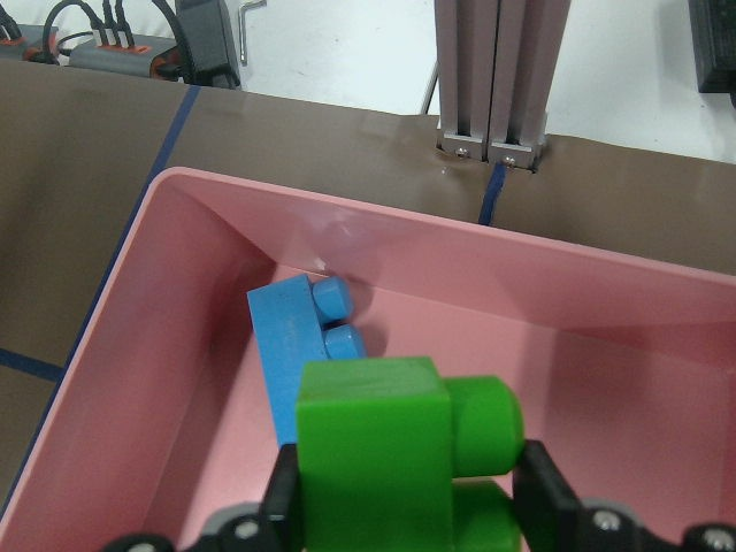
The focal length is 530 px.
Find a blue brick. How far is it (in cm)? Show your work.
Position in the image: (292, 309)
Endpoints: (262, 366), (362, 344)
Span in the image = √((362 - 262)² + (366 - 344)²) = 102 px
Actual span ≈ 5.8 cm
Distance from the camera = focal length × actual span / span in the image = 530 × 5.8 / 102 = 30.1 cm
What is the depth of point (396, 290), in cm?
33.6
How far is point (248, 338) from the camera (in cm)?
34.5
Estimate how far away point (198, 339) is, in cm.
33.9
